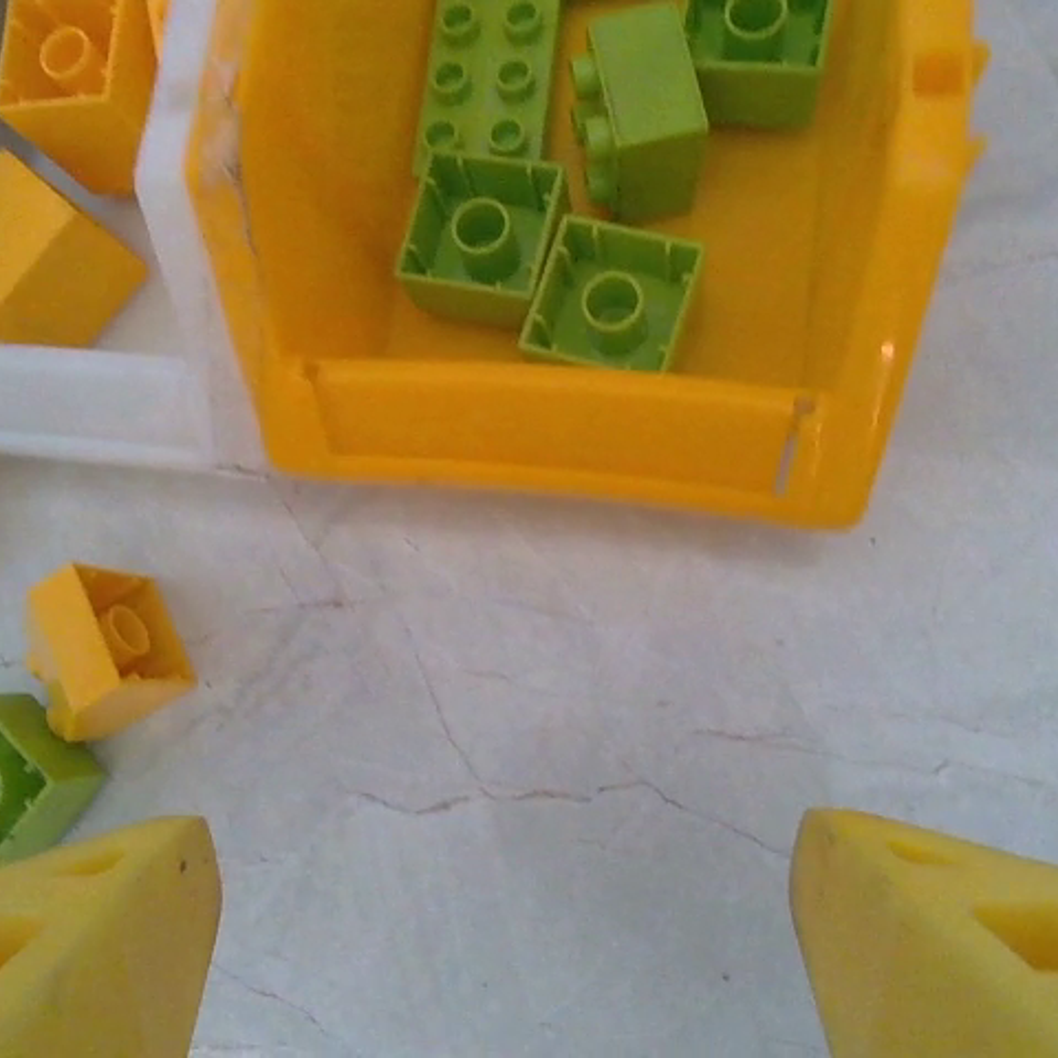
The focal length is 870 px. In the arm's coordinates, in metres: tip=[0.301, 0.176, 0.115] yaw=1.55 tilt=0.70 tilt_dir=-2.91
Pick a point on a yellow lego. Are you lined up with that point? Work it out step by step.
Yellow lego: at (16, 263)
Where the gripper would land if lowered straight down: (596, 788)
Offset right in the image: about -0.132 m
Offset up in the image: about 0.123 m
Image right, in the arm's axes = (cos(yaw), sin(yaw)) = (cos(1.55), sin(1.55)) = (0.021, 1.000)
Image up, in the arm's axes = (-sin(yaw), cos(yaw)) = (-1.000, 0.021)
Move = offset right * image right + offset up * image up = -0.132 * (0.021, 1.000) + 0.123 * (-1.000, 0.021) = (-0.126, -0.129) m
Target = tip + move = (0.301, 0.176) + (-0.126, -0.129) = (0.175, 0.047) m
Distance to move = sqrt((-0.126)^2 + (-0.129)^2) = 0.180 m
Lined up (within 0.02 m)? 0.180 >= 0.02, so no
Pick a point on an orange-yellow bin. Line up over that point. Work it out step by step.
Orange-yellow bin: at (333, 318)
Where the gripper would land if lowered straight down: (596, 788)
Offset right in the image: about -0.049 m
Offset up in the image: about 0.099 m
Image right, in the arm's axes = (cos(yaw), sin(yaw)) = (cos(1.55), sin(1.55)) = (0.021, 1.000)
Image up, in the arm's axes = (-sin(yaw), cos(yaw)) = (-1.000, 0.021)
Move = offset right * image right + offset up * image up = -0.049 * (0.021, 1.000) + 0.099 * (-1.000, 0.021) = (-0.100, -0.047) m
Target = tip + move = (0.301, 0.176) + (-0.100, -0.047) = (0.201, 0.129) m
Distance to move = sqrt((-0.100)^2 + (-0.047)^2) = 0.110 m
Lined up before moving (within 0.02 m)? 0.110 >= 0.02, so no
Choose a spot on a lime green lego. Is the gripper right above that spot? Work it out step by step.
Lime green lego: at (1, 787)
Where the gripper would land if lowered straight down: (596, 788)
Offset right in the image: about -0.136 m
Offset up in the image: about -0.001 m
Image right, in the arm's axes = (cos(yaw), sin(yaw)) = (cos(1.55), sin(1.55)) = (0.021, 1.000)
Image up, in the arm's axes = (-sin(yaw), cos(yaw)) = (-1.000, 0.021)
Move = offset right * image right + offset up * image up = -0.136 * (0.021, 1.000) + (-0.001) * (-1.000, 0.021) = (-0.002, -0.136) m
Target = tip + move = (0.301, 0.176) + (-0.002, -0.136) = (0.299, 0.040) m
Distance to move = sqrt((-0.002)^2 + (-0.136)^2) = 0.136 m
Lined up (within 0.02 m)? 0.136 >= 0.02, so no
